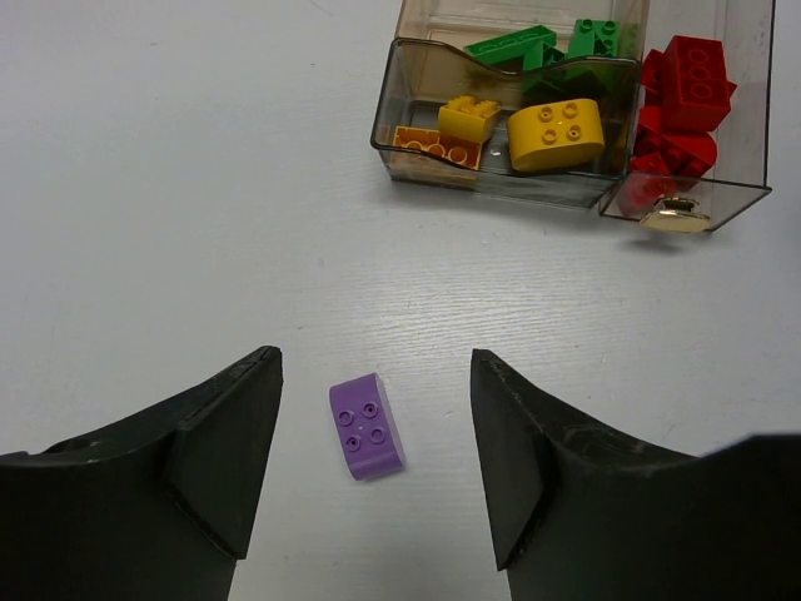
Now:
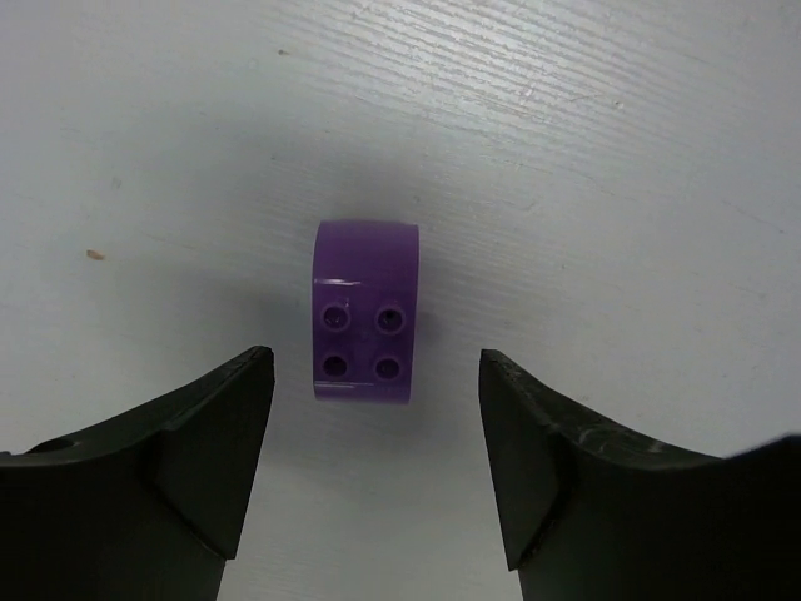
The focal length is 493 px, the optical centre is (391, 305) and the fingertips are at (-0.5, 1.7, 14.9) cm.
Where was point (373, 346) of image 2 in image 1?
[367, 425]
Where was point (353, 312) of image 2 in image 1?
[353, 411]
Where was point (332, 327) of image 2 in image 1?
[344, 422]
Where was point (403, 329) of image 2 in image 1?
[377, 412]
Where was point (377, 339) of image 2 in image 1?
[367, 420]
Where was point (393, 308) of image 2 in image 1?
[370, 402]
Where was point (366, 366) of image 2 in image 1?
[367, 437]
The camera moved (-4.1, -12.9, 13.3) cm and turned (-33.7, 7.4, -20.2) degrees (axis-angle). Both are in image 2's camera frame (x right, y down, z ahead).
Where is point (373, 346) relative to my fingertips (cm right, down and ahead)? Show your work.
Match in image 1: (367, 425)
Lens distortion: small
With the camera's turn undone = (367, 425) rotated by (33.7, -7.4, 20.2) degrees = (311, 101)
Disparity in y = 101 - 346 = -245 px
Pixels from centre = 101 - 305 = -204 px
Depth = (focal length * move down - pixels from centre * move ahead) / disparity = (493 * (-12.9) - (-204) * 13.3) / (-245) = (-6359.7 - (-2713.2)) / (-245) = -3646.5 / (-245) = 14.9 cm
Right of the camera = (x - centre x) * depth / focal length = (373 - 391) * 14.9 / 493 = -0.5 cm
Down from the camera = (y - centre y) * depth / focal length = (346 - 305) * 14.9 / 493 = 1.2 cm
Offset = (right, down, depth) - fingertips = (-0.5, 1.2, 14.9) - (-0.5, 1.7, 14.9) = (0.0, -0.5, 0.0) cm
Between the fingers? yes
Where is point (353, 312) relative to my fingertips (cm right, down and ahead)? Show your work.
Match in image 1: (353, 411)
Lens distortion: small
With the camera's turn undone = (353, 411) rotated by (33.7, -7.4, 20.2) degrees = (301, 81)
Disparity in y = 81 - 312 = -231 px
Pixels from centre = 81 - 305 = -224 px
Depth = (focal length * move down - pixels from centre * move ahead) / disparity = (493 * (-12.9) - (-224) * 13.3) / (-231) = (-6359.7 - (-2979.2)) / (-231) = -3380.5 / (-231) = 14.6 cm
Right of the camera = (x - centre x) * depth / focal length = (353 - 391) * 14.6 / 493 = -1.1 cm
Down from the camera = (y - centre y) * depth / focal length = (312 - 305) * 14.6 / 493 = 0.2 cm
Offset = (right, down, depth) - fingertips = (-1.1, 0.2, 14.6) - (-0.5, 1.7, 14.9) = (-0.6, -1.5, -0.3) cm
Between the fingers? maybe
